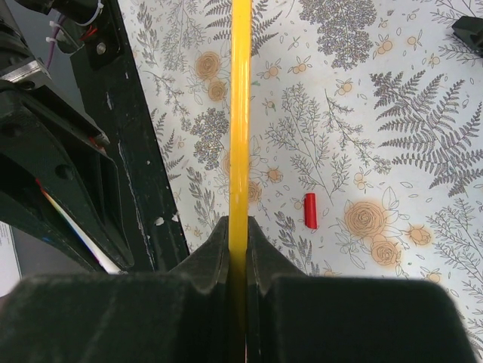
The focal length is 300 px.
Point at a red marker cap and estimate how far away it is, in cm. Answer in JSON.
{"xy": [310, 210], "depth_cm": 34.9}
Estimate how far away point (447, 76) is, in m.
0.305
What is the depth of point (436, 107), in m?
0.309
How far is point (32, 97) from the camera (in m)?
0.146
